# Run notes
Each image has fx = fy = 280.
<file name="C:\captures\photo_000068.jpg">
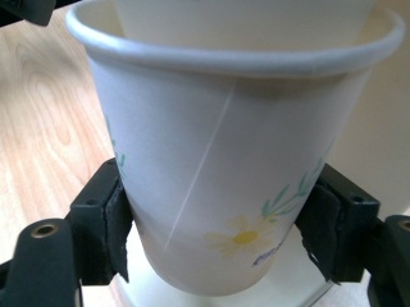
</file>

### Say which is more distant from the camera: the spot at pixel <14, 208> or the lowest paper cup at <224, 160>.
spot at pixel <14, 208>

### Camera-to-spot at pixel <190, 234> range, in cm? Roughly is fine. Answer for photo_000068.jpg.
7

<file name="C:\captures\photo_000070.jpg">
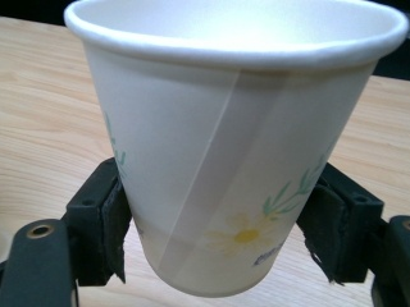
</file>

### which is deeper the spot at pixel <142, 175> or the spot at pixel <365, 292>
spot at pixel <365, 292>

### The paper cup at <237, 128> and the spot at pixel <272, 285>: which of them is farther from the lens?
spot at pixel <272, 285>

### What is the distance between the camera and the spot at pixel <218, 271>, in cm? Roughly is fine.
8

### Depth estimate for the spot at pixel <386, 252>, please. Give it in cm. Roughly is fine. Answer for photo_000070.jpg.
6

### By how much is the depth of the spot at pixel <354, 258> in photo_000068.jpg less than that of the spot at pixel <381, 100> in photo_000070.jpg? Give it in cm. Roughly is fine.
25

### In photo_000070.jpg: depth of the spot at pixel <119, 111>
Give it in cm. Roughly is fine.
5

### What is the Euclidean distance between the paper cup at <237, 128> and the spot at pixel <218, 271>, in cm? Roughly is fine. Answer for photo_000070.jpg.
5

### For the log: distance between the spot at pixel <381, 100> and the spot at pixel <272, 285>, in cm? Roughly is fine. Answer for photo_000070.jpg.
26

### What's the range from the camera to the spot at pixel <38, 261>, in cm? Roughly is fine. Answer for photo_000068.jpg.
5

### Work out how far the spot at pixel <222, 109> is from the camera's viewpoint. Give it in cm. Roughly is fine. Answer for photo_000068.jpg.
4

